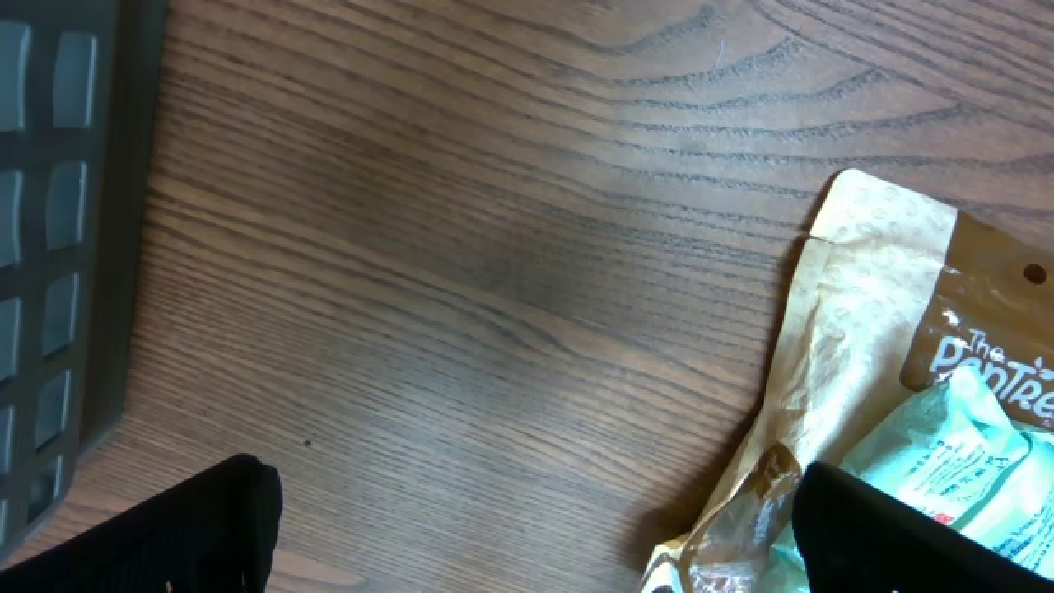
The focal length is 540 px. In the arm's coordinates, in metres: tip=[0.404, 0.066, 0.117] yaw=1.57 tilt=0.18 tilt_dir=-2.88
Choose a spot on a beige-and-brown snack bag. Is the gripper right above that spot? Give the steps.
Beige-and-brown snack bag: pixel (919, 297)
Where the gripper would land: (541, 296)
Offset right in the picture ≈ 0.133 m
Offset up in the picture ≈ 0.008 m
Picture right, in the arm's axes = (cos(yaw), sin(yaw)) = (cos(1.57), sin(1.57)) = (0.001, 1.000)
Picture up, in the arm's axes = (-sin(yaw), cos(yaw)) = (-1.000, 0.001)
Move = offset right × picture right + offset up × picture up = 0.133 × (0.001, 1.000) + 0.008 × (-1.000, 0.001) = (-0.008, 0.133) m
Goal = tip + move = (0.404, 0.066) + (-0.008, 0.133) = (0.396, 0.199) m
Distance to move = √((-0.008)² + 0.133²) = 0.133 m
Lined up (within 0.02 m)? 0.133 ≥ 0.02, so no
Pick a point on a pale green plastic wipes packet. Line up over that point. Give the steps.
Pale green plastic wipes packet: pixel (949, 458)
Where the gripper would land: (541, 296)
Offset right in the picture ≈ 0.123 m
Offset up in the picture ≈ -0.030 m
Picture right, in the arm's axes = (cos(yaw), sin(yaw)) = (cos(1.57), sin(1.57)) = (0.001, 1.000)
Picture up, in the arm's axes = (-sin(yaw), cos(yaw)) = (-1.000, 0.001)
Move = offset right × picture right + offset up × picture up = 0.123 × (0.001, 1.000) + (-0.030) × (-1.000, 0.001) = (0.030, 0.123) m
Goal = tip + move = (0.404, 0.066) + (0.030, 0.123) = (0.434, 0.189) m
Distance to move = √(0.030² + 0.123²) = 0.127 m
Lined up already (within 0.02 m)? 0.127 ≥ 0.02, so no
